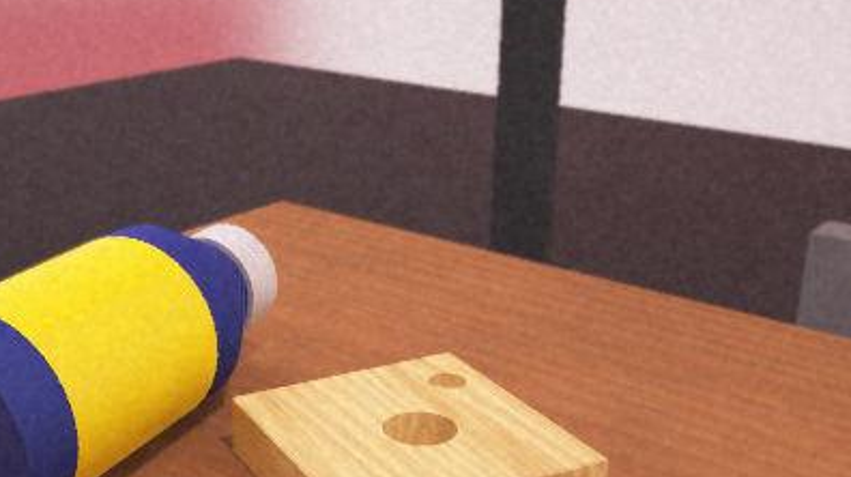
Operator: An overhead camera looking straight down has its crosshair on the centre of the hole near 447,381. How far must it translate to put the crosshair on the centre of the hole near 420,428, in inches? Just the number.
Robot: 1.1
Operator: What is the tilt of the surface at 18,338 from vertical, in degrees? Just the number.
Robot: 59
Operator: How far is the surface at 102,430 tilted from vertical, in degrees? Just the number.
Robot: 4
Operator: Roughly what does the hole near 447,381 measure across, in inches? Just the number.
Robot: 0.4
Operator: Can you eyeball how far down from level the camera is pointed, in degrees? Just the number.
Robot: 18
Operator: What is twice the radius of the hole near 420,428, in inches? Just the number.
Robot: 0.7
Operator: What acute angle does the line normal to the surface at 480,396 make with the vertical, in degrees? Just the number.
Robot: 0
